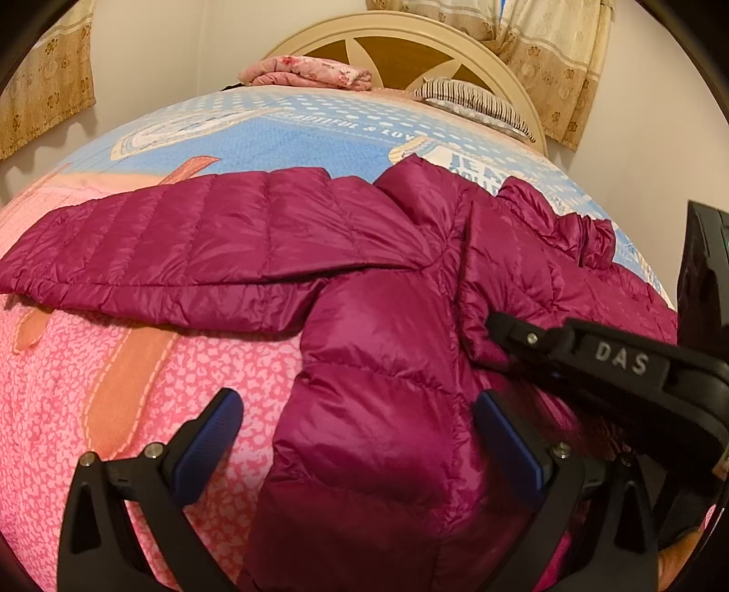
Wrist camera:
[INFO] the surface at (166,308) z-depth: 0.11 metres
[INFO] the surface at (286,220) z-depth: 0.15 metres
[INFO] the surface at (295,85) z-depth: 0.86 metres
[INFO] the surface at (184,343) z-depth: 0.11 metres
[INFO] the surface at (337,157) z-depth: 0.29 metres
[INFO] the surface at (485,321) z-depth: 0.14 metres
